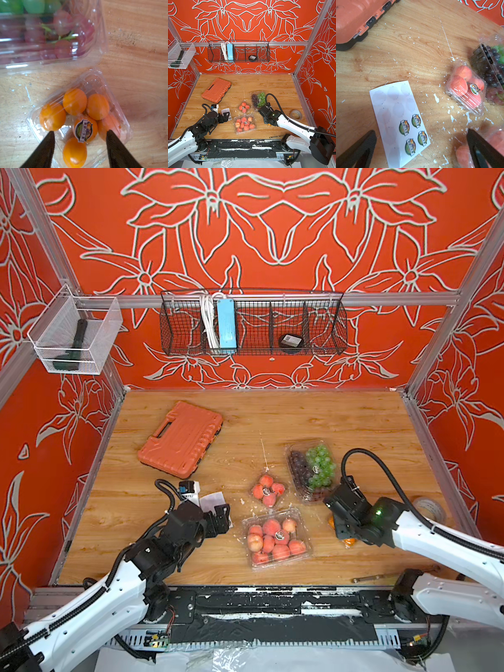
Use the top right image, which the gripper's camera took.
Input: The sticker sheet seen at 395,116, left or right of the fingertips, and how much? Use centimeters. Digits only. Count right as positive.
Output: -4.3
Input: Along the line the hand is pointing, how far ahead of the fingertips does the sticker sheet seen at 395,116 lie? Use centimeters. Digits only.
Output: 5.6
